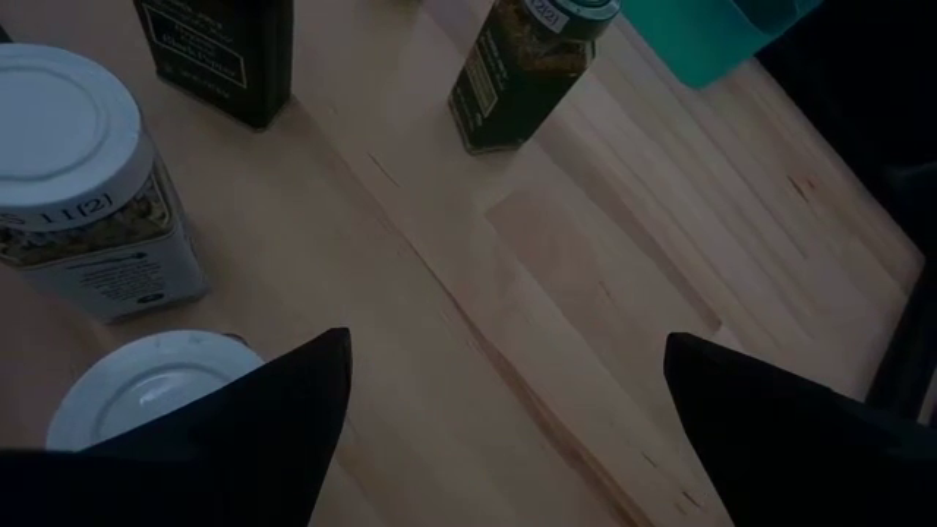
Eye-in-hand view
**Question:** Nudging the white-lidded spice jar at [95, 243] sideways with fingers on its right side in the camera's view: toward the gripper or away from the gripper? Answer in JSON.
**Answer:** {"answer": "away from the gripper"}

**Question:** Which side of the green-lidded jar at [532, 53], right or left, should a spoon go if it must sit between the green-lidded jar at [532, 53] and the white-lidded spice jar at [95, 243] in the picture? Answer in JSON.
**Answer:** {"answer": "left"}

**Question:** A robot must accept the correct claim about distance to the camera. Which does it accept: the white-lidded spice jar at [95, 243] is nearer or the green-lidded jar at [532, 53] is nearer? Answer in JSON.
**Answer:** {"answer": "the white-lidded spice jar is nearer"}

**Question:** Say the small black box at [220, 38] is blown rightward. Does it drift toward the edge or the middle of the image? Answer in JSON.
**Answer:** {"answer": "the middle"}

